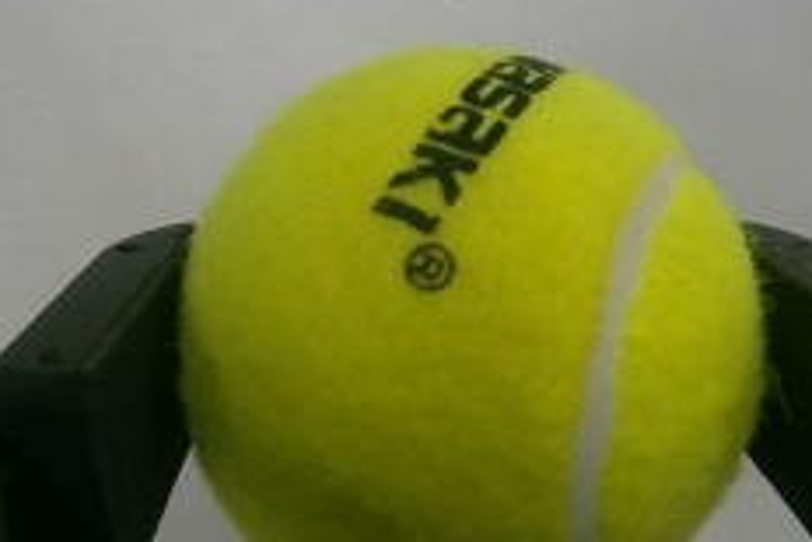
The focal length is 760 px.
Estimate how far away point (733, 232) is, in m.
0.081
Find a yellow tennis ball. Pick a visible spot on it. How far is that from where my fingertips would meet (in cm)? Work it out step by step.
Where the fingertips would meet: at (461, 334), depth ≈ 11.2 cm
Yellow tennis ball: at (470, 316), depth ≈ 6.9 cm
Forward = object depth − fingertip depth = 6.9 − 11.2 = -4.3 cm
Right of the fingertips ≈ -0.3 cm
Down from the fingertips ≈ -0.4 cm
Distance = √(forward² + right² + down²) = √((-4.3)² + (-0.3)² + (-0.4)²) = 4.3 cm
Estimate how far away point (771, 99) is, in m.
0.171
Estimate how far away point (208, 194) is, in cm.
18.2
